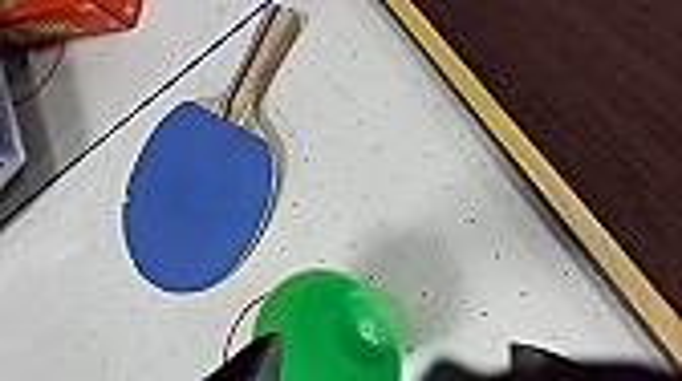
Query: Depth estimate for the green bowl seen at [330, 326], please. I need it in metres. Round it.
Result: Approximately 0.21 m.
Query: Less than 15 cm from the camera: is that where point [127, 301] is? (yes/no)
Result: No
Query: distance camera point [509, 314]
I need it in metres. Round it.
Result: Roughly 0.19 m.
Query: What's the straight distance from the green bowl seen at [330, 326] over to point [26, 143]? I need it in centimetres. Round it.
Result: About 38 cm.
